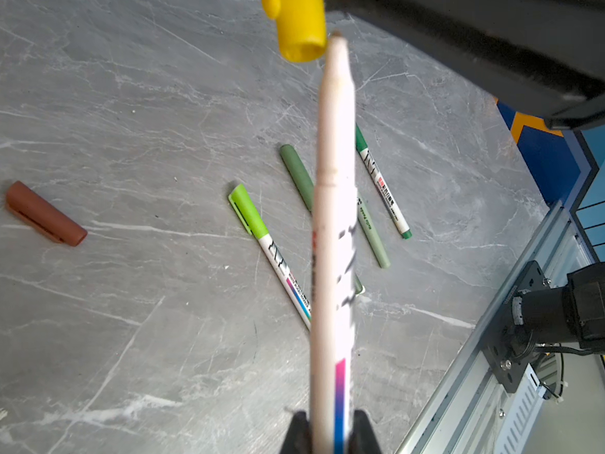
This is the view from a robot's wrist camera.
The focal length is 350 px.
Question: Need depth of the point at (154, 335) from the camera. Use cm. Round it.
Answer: 23 cm

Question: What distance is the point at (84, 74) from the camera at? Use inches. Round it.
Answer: 10 in

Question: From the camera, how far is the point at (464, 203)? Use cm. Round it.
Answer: 45 cm

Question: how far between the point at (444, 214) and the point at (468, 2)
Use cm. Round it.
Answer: 38 cm

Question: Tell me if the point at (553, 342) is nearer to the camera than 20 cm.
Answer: no

